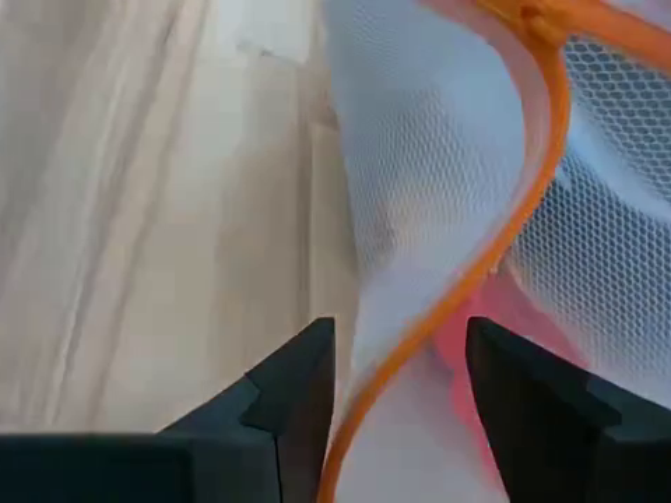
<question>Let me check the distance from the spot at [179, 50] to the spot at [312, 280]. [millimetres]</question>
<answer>~125 millimetres</answer>
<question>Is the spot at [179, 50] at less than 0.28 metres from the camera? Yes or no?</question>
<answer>Yes</answer>
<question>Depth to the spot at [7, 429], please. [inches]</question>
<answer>~5 inches</answer>
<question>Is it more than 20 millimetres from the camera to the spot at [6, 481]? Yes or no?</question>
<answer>Yes</answer>
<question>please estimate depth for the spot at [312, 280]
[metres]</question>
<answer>~0.21 metres</answer>
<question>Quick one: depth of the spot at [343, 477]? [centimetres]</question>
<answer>~18 centimetres</answer>
